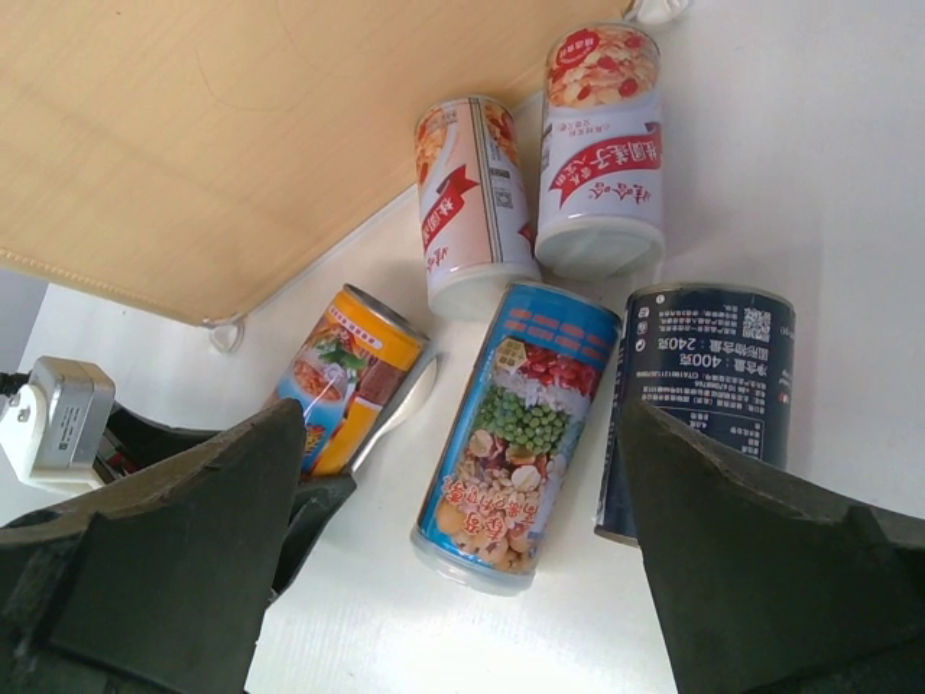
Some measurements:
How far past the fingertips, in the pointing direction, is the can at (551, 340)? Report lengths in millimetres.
88mm
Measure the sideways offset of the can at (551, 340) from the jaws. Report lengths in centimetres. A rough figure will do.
right: 4cm
